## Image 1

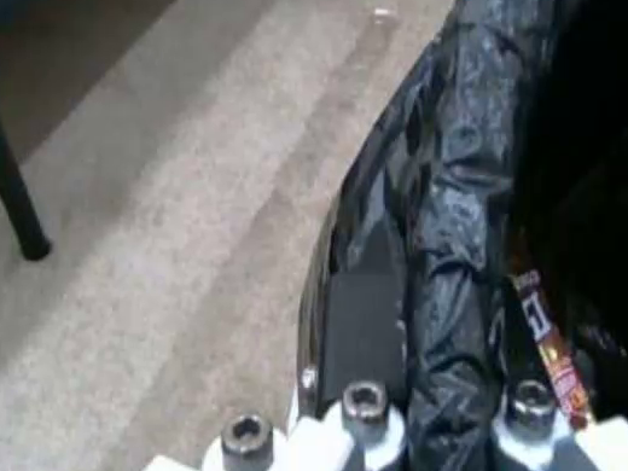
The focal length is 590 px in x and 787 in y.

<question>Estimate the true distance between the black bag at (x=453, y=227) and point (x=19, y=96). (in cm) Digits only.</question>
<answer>83.2</answer>
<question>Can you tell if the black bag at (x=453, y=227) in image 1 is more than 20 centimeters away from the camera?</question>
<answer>no</answer>
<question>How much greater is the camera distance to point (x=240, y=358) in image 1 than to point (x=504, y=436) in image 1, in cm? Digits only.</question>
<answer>44.4</answer>
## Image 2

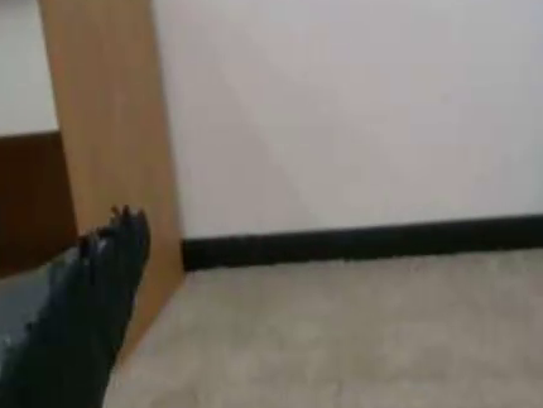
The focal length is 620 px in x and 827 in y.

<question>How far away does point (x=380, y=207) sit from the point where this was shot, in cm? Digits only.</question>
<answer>112.8</answer>
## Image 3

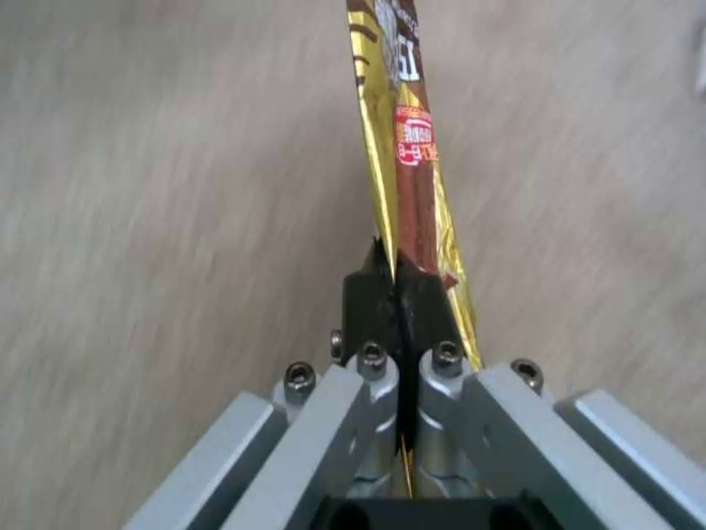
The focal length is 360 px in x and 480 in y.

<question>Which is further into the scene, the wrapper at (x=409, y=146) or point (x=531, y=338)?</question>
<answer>point (x=531, y=338)</answer>
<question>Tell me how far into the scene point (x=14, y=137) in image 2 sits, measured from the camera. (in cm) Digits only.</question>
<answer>88.5</answer>
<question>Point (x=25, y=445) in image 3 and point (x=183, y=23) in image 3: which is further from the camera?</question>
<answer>point (x=183, y=23) in image 3</answer>
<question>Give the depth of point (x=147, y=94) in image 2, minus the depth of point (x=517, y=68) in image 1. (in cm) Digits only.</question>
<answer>99.4</answer>
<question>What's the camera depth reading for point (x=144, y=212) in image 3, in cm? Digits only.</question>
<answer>18.5</answer>
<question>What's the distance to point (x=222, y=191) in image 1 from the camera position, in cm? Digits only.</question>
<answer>67.6</answer>
